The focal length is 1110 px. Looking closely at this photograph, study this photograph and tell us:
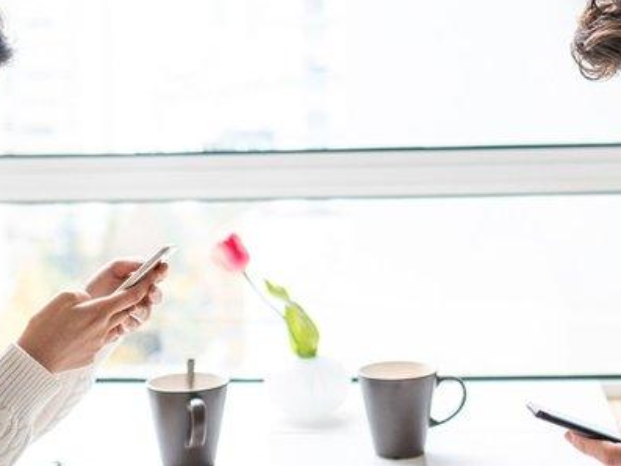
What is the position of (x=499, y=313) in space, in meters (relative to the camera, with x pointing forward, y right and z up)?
(2.23, 0.38, -0.16)

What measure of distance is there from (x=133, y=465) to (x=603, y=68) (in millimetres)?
777

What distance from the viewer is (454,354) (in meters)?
2.25

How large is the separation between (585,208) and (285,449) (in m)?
0.95

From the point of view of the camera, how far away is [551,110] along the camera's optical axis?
217cm

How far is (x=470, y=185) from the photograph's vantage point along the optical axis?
7.14ft

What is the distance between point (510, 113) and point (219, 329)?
2.40 feet

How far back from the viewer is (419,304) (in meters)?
2.25

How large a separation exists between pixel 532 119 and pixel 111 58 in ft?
2.82

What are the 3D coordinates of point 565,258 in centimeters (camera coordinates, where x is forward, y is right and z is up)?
(220, 51, -5)

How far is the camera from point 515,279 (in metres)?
2.22

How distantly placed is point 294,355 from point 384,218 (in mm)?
638

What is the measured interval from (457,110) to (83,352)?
1159 mm

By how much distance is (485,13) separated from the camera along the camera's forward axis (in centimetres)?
218

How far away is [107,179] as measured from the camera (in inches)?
89.0

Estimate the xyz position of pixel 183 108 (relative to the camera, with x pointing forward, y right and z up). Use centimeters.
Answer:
(225, -26, 25)

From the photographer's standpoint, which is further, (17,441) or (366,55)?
(366,55)

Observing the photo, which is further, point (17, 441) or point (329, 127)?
point (329, 127)

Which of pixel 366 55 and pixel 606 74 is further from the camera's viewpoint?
pixel 366 55

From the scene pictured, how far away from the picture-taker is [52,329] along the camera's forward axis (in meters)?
1.23

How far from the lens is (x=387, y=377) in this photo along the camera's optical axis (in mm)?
1429
